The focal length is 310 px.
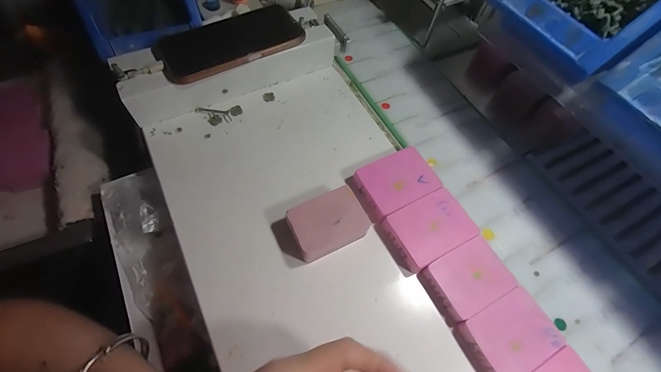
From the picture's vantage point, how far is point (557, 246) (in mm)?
317

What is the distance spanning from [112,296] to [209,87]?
295 millimetres

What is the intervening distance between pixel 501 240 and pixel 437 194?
3.06 inches

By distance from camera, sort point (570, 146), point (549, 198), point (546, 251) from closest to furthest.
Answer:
point (546, 251) < point (549, 198) < point (570, 146)

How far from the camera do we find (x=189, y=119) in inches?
14.80

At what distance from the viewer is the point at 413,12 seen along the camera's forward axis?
1.593ft

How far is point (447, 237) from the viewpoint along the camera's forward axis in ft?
0.987

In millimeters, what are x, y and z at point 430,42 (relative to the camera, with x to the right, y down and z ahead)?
(148, -211, 463)

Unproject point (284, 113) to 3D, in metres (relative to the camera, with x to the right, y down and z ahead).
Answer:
(-0.056, -0.089, 0.387)

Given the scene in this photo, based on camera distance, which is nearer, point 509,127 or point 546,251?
point 546,251

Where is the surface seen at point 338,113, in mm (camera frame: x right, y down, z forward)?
(11, -91, 395)

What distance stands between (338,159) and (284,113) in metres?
0.092

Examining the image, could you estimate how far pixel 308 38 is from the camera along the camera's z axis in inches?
15.05

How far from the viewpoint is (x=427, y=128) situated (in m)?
0.383

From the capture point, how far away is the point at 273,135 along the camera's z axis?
1.215ft

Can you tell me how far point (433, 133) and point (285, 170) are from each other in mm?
184

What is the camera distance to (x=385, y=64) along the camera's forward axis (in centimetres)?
42.9

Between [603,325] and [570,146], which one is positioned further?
[570,146]

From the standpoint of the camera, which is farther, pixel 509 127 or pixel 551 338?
pixel 509 127

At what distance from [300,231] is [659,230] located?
39.6cm

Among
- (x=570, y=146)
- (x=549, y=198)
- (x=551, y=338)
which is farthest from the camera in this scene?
(x=570, y=146)

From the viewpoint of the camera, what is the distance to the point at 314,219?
0.951ft

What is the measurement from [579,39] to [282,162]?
0.290 metres
